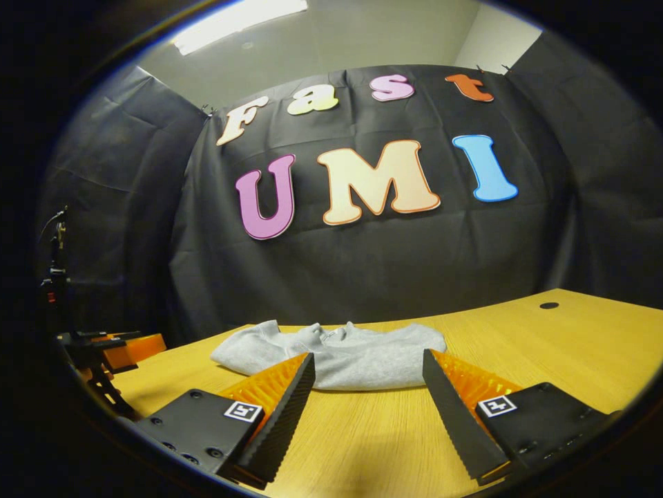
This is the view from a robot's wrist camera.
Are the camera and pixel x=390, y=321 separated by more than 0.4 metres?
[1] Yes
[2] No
[1] Yes
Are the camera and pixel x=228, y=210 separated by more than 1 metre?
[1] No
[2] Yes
[1] No
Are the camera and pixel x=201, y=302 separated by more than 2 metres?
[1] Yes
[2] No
[2] No
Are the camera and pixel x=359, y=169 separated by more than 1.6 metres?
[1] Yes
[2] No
[2] No
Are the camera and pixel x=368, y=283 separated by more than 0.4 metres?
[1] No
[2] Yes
[2] Yes
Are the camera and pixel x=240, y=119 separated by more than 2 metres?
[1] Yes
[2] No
[2] No
